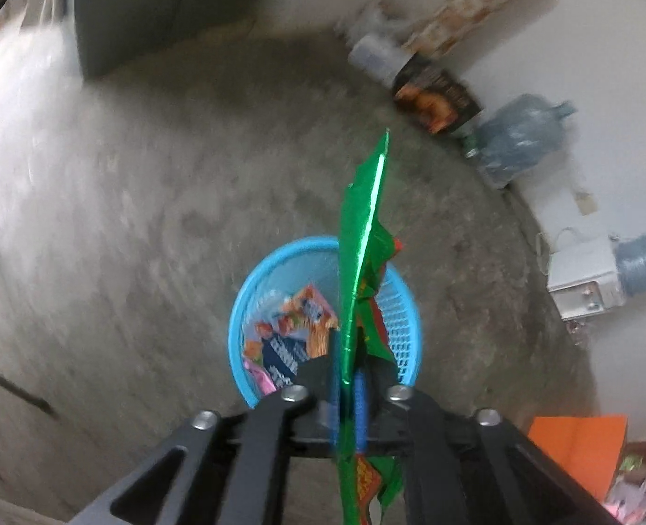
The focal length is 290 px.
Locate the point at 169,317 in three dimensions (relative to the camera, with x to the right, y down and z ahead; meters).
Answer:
(-0.263, 0.090, 0.433)

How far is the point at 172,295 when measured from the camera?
444 millimetres

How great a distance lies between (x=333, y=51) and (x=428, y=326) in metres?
0.952

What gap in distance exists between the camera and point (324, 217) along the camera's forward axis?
0.614 m

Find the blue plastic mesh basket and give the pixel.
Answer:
(324, 315)

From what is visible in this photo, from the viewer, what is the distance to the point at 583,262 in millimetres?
914

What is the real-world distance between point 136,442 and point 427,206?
89.0 cm

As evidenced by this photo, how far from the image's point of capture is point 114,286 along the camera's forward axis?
40.1cm

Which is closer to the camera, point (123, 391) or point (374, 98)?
point (123, 391)

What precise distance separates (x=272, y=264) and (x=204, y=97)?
513 mm

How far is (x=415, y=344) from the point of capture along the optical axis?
0.364 m

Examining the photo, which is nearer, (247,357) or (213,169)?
(247,357)

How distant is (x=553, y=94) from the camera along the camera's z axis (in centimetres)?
72.3

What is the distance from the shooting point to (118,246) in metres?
0.419

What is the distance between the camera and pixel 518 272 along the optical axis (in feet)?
3.053

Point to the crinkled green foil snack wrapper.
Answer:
[362, 254]

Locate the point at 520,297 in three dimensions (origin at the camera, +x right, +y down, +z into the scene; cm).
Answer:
(74.8, 13.2, 89.8)

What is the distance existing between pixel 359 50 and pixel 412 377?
1.014 metres

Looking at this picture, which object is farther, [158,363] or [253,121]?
[253,121]
